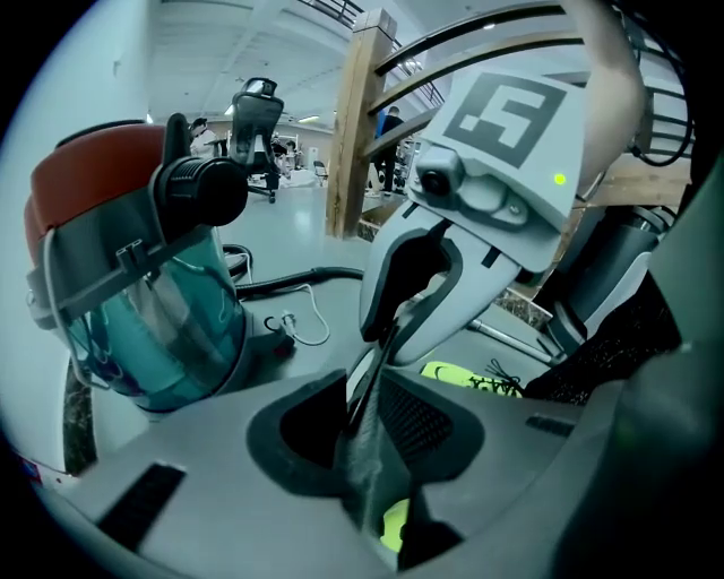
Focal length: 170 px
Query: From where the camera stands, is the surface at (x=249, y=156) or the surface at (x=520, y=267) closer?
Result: surface at (x=520, y=267)
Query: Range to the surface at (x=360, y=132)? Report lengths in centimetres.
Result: 61.2
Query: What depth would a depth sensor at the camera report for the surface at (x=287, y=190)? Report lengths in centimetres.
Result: 215.1
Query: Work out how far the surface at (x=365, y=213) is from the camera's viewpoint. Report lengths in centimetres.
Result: 92.7
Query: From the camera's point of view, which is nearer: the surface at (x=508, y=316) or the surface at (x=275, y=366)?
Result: surface at (x=275, y=366)
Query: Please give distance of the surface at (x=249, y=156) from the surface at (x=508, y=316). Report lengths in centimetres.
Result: 206.3
